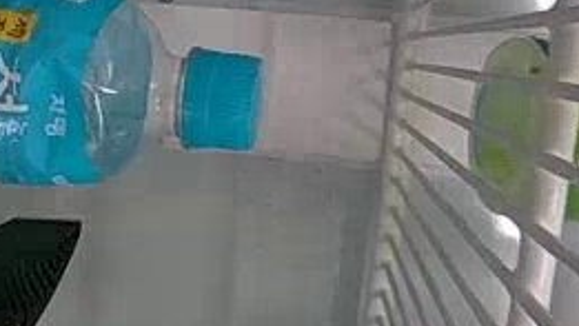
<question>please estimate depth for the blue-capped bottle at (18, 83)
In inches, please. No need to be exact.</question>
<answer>5</answer>
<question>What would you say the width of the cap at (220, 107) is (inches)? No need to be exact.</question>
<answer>1</answer>
